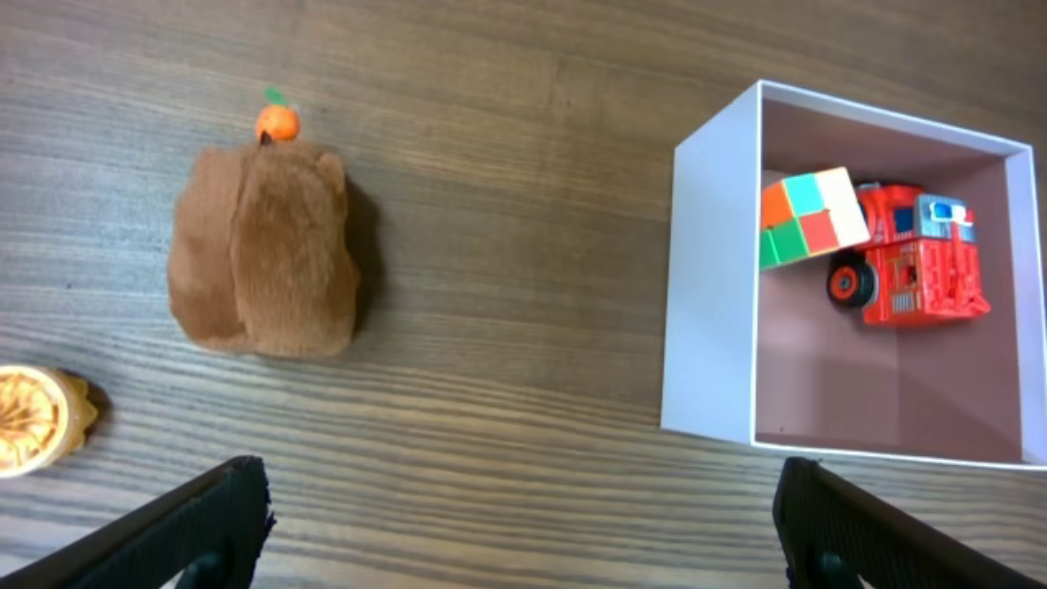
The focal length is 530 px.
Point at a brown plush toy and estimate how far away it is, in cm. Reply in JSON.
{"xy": [264, 277], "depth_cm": 21.9}
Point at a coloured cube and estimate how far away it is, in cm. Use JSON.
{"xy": [812, 220], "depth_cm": 32.0}
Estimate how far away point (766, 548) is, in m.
0.341
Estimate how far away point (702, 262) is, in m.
0.312
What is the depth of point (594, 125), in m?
0.358
